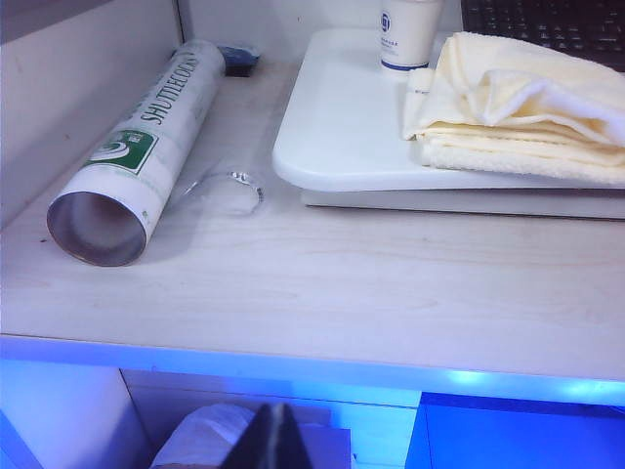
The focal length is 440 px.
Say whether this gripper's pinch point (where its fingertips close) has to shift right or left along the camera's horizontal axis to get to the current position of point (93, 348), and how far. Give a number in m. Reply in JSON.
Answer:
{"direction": "left", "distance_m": 0.130}

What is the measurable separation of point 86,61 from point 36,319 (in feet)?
0.952

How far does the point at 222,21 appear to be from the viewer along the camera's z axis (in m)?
0.687

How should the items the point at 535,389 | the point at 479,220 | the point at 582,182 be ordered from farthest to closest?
the point at 479,220 > the point at 582,182 > the point at 535,389

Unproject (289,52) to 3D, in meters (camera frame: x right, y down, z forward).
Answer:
(-0.050, -0.291, 0.706)

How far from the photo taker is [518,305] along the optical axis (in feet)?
0.991

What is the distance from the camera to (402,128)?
39.1 centimetres

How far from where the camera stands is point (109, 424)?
1.761 ft

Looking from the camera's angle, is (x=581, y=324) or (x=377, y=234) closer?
(x=581, y=324)

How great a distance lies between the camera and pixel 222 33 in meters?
0.697

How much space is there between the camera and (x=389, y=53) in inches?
19.12

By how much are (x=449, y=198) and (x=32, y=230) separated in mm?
338

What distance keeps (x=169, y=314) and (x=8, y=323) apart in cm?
10.0

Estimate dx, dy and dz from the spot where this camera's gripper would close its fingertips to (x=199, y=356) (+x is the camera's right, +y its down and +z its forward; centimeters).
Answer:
(-6.4, 3.5, 17.4)

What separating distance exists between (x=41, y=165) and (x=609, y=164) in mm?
467

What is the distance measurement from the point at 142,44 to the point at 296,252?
0.399 metres

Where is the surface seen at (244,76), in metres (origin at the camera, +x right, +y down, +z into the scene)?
(-0.111, -0.232, 0.648)

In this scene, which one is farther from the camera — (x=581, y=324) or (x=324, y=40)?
(x=324, y=40)

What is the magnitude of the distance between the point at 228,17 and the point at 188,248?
486 millimetres

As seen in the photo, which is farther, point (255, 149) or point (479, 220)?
point (255, 149)

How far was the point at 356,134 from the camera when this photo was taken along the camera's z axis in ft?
1.247

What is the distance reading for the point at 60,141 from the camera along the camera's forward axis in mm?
421

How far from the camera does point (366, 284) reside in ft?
1.030

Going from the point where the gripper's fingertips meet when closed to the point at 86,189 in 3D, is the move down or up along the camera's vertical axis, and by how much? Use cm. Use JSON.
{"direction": "up", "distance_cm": 6.9}

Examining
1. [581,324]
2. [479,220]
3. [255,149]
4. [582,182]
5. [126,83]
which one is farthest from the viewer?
[126,83]

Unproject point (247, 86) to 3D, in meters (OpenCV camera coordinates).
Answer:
(-0.101, -0.207, 0.615)

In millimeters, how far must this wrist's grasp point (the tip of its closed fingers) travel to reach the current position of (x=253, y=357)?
178
